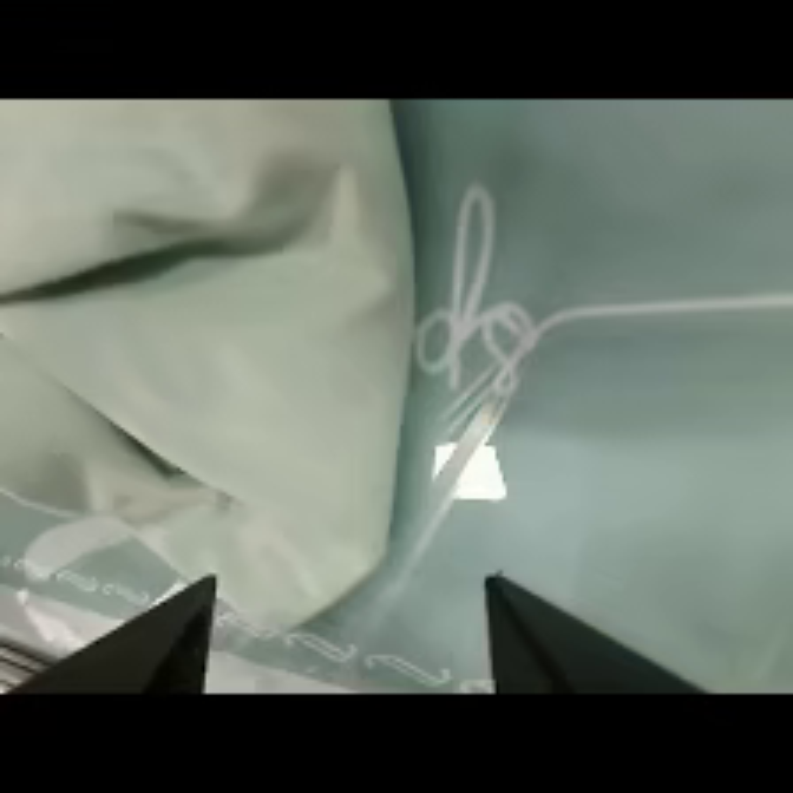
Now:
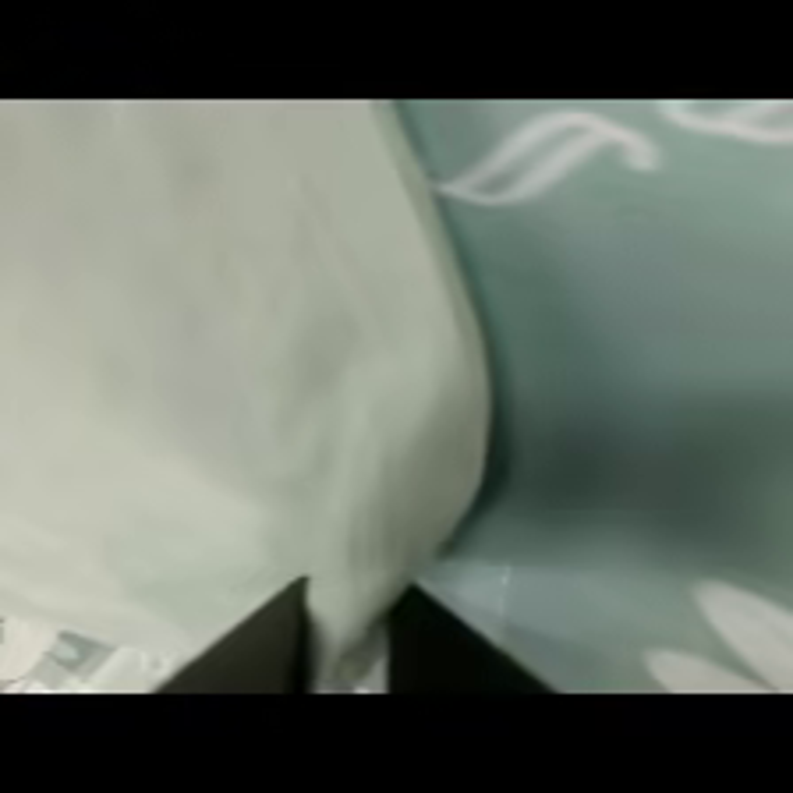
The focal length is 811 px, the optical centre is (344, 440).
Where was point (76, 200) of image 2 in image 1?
out of view
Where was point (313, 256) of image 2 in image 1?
out of view
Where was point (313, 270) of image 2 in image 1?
out of view
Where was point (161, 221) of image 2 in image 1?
out of view
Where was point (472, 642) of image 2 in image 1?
on the gripper
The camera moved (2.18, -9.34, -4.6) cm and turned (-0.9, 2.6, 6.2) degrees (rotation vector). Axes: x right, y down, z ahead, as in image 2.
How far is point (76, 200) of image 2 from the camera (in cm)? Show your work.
Match in image 1: out of view, so can't triangulate
Depth by eye: about 16.4 cm
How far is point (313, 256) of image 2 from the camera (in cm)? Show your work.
Match in image 1: out of view, so can't triangulate
Depth by eye: about 14.4 cm
